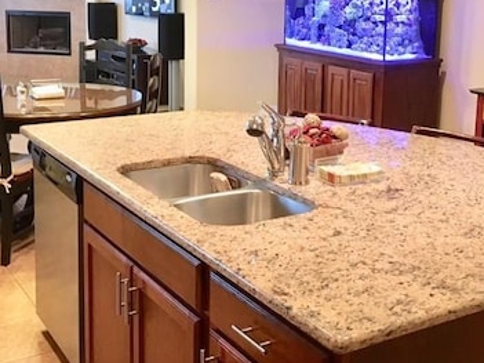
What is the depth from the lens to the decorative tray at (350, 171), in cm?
222.9
